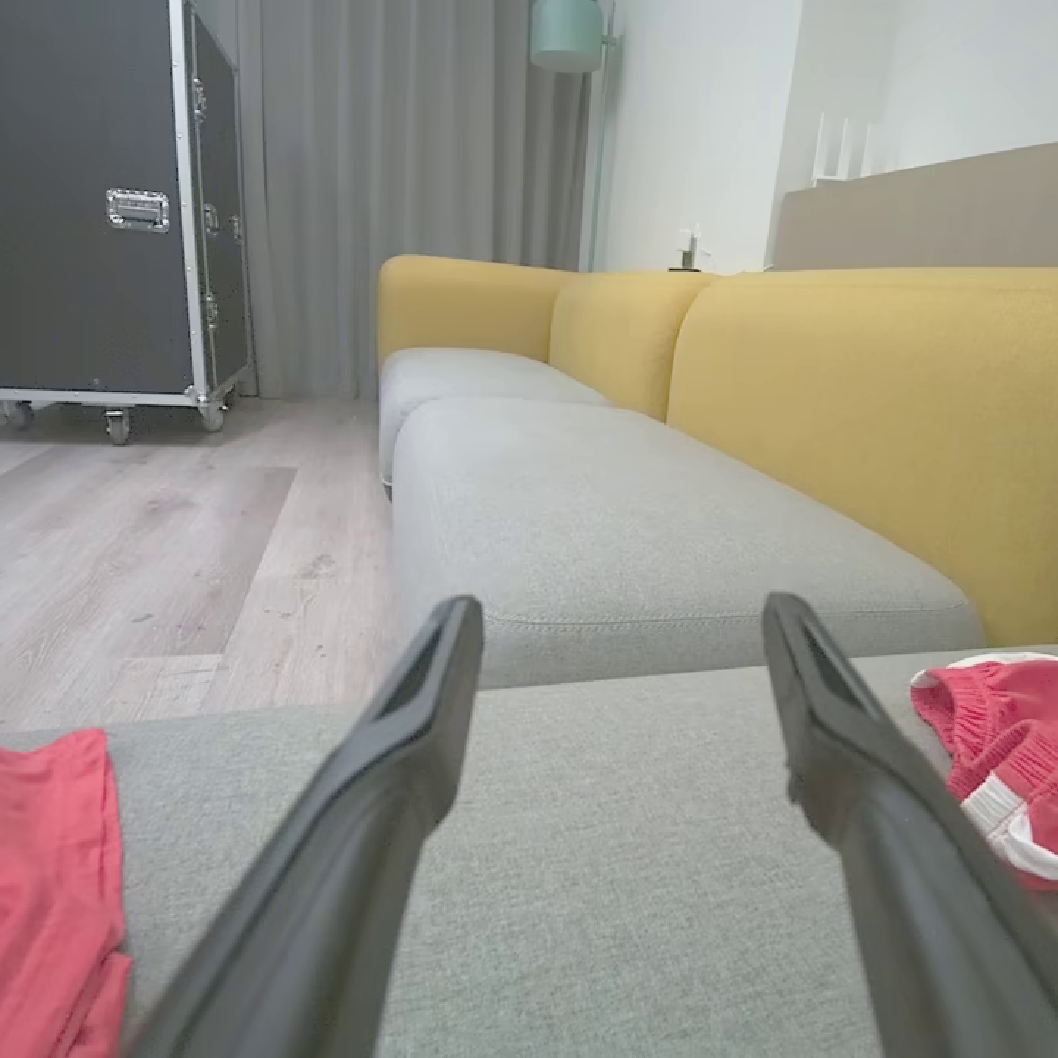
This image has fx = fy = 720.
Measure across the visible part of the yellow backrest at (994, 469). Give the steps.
Physical span ≈ 42.9 cm
Opposite edges: (986, 632), (1004, 269)
Span in the image = sqrt((1004 - 986)^2 + (632 - 269)^2) = 363 px
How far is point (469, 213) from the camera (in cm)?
326.0
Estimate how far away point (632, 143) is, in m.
2.745
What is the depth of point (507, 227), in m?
3.330
